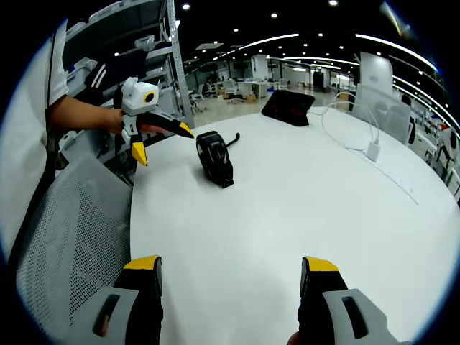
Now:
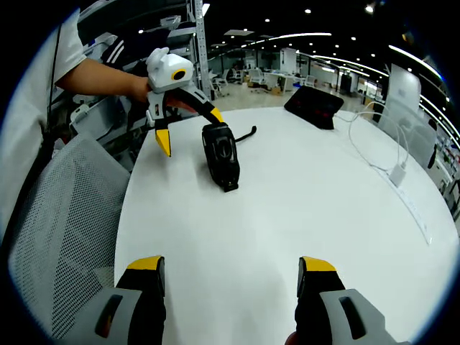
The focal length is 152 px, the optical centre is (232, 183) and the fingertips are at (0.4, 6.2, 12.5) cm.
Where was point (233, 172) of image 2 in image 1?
[227, 170]
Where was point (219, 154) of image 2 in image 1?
[214, 156]
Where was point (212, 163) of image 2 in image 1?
[208, 165]
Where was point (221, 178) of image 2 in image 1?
[218, 177]
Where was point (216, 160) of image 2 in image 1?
[212, 162]
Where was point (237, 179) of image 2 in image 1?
[231, 176]
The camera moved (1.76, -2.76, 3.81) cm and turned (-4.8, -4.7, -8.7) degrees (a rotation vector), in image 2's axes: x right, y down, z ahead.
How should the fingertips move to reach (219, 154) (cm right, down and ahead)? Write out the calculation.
In image 1: (214, 156)
Lens distortion: small
Without the rotation = (214, 156) rotated by (4.8, 4.7, 8.7) degrees = (232, 141)
Parallax in x = 232 − 219 = 13 px
Pixels from centre = 232 − 232 = 0 px
Depth = (focal length × move right − pixels from centre × move ahead) ÷ parallax = (152 × 1.76 − 0 × 3.81) ÷ 13 = (267.52 − 0) ÷ 13 = 267.52 ÷ 13 = 20.6 cm
Right of the camera = (x − centre x) × depth ÷ focal length = (219 − 232) × 20.6 ÷ 152 = -1.8 cm
Down from the camera = (y − centre y) × depth ÷ focal length = (154 − 183) × 20.6 ÷ 152 = -3.9 cm
From the fingertips = (right, down, depth) − fingertips = (-1.8, -3.9, 20.6) − (0.4, 6.2, 12.5) = (-2.2, -10.1, 8.1) cm
Would the fingertips close on that exact spot? no
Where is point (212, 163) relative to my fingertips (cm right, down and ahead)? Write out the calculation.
In image 1: (208, 165)
Lens distortion: small
Without the rotation = (208, 165) rotated by (4.8, 4.7, 8.7) degrees = (224, 150)
Parallax in y = 150 − 163 = -13 px
Pixels from centre = 150 − 183 = -33 px
Depth = (focal length × move down − pixels from centre × move ahead) ÷ parallax = (152 × (-2.76) − (-33) × 3.81) ÷ (-13) = (-419.52 − (-125.73)) ÷ (-13) = -293.79 ÷ (-13) = 22.6 cm
Right of the camera = (x − centre x) × depth ÷ focal length = (212 − 232) × 22.6 ÷ 152 = -3.0 cm
Down from the camera = (y − centre y) × depth ÷ focal length = (163 − 183) × 22.6 ÷ 152 = -3.0 cm
From the fingertips = (right, down, depth) − fingertips = (-3.0, -3.0, 22.6) − (0.4, 6.2, 12.5) = (-3.4, -9.2, 10.1) cm
Would the fingertips close on that exact spot? no
